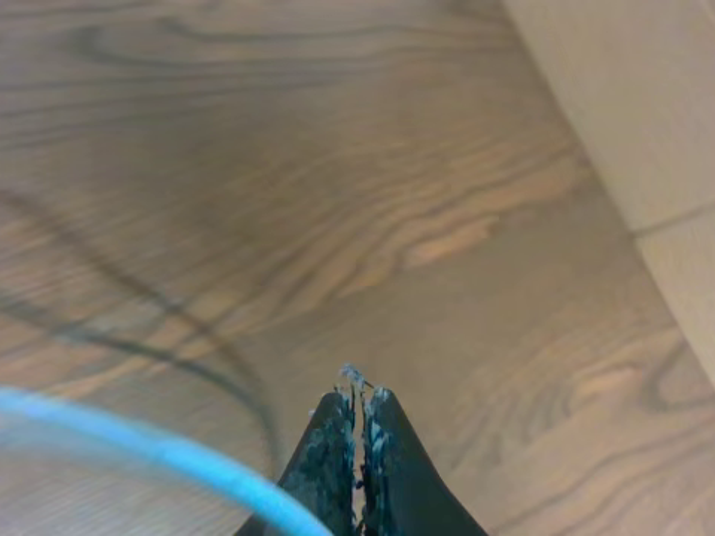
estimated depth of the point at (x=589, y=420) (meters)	0.446
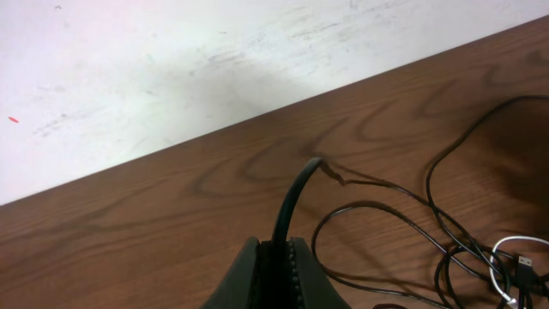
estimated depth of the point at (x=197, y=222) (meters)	0.438
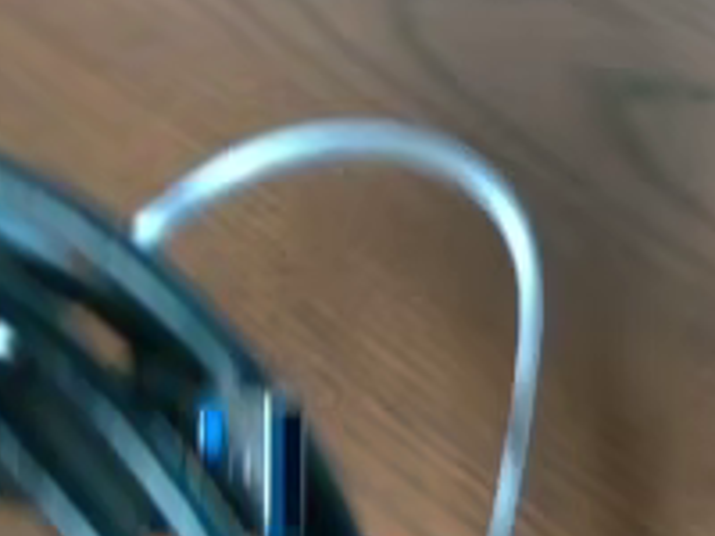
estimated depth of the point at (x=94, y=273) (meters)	0.106
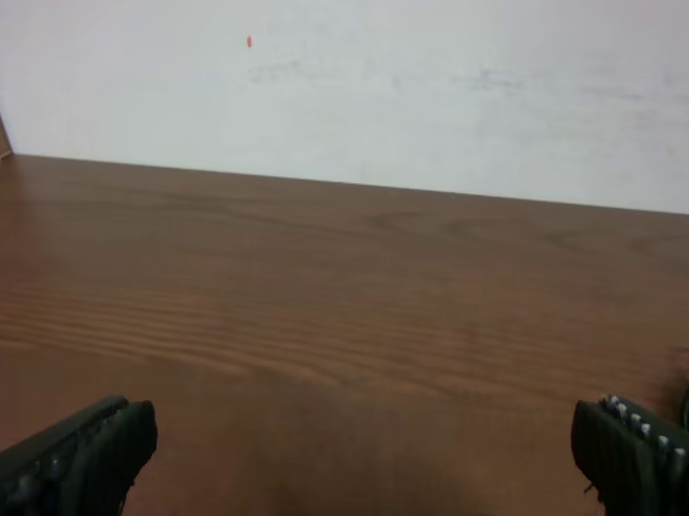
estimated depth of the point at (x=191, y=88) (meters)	0.593
